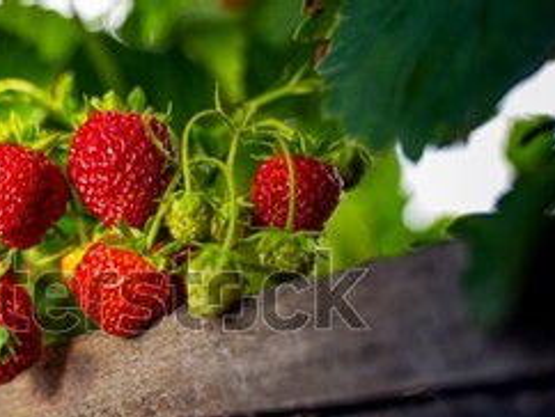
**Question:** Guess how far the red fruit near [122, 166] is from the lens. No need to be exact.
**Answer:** 46 cm

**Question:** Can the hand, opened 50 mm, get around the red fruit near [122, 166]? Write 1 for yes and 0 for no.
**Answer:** 1

